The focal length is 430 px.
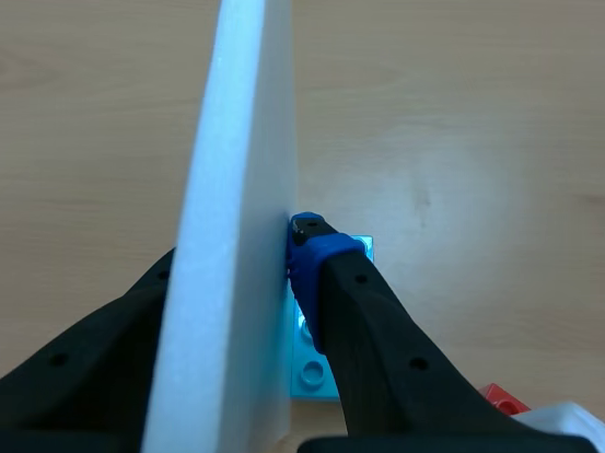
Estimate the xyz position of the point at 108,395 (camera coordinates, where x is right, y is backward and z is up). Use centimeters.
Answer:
(-3.2, -7.1, -2.8)

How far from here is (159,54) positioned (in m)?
0.257

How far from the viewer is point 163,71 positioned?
9.85 inches

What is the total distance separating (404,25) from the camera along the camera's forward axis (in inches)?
10.15

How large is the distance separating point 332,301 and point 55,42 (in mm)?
266

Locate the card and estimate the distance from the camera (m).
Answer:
[234, 232], 0.065 m

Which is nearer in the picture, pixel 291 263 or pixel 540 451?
pixel 540 451

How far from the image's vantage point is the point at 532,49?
0.803 ft

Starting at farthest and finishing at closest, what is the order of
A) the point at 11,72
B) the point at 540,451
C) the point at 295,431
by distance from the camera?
the point at 11,72, the point at 295,431, the point at 540,451

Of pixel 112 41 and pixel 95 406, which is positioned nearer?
pixel 95 406

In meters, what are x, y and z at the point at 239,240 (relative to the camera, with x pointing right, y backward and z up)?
(-0.010, -0.066, -0.002)

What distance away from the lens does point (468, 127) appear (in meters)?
0.223

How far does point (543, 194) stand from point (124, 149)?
21.5 centimetres

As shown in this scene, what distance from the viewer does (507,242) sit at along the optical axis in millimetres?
195

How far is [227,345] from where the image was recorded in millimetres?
60

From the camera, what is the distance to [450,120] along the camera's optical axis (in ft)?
0.740

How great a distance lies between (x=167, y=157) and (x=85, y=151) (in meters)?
0.045

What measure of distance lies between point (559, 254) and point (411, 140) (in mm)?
89
